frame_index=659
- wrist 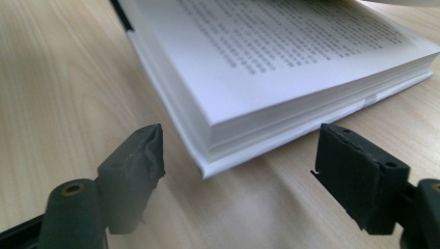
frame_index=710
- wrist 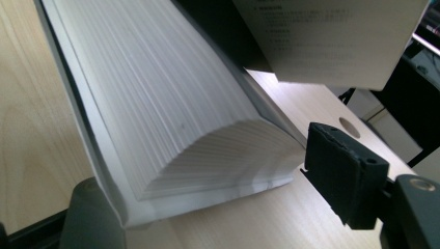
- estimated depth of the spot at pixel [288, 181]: 9 inches.
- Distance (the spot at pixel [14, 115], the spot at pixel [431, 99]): 41 inches.
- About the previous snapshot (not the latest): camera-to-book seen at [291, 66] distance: 4 inches.
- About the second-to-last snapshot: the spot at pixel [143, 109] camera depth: 6 inches.
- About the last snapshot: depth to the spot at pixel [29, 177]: 5 inches.
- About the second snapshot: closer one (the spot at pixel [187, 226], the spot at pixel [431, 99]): The spot at pixel [187, 226].
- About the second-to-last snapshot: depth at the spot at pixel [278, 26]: 5 inches.
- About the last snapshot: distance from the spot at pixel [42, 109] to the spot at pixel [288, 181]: 8 inches.
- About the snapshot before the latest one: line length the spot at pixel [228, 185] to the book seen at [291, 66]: 3 inches.
